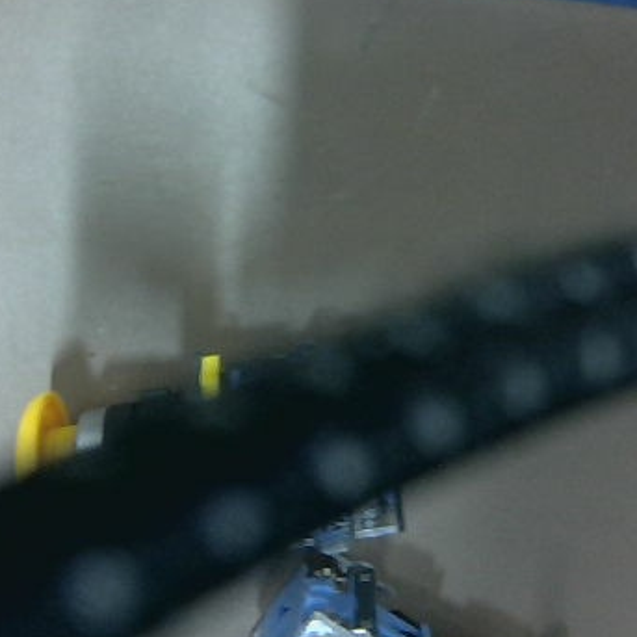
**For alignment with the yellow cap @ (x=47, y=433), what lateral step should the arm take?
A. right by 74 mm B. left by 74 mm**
B

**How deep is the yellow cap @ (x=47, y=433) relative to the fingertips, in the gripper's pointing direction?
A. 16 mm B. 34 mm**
B

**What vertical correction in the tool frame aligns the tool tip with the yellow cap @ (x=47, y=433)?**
up by 4 mm

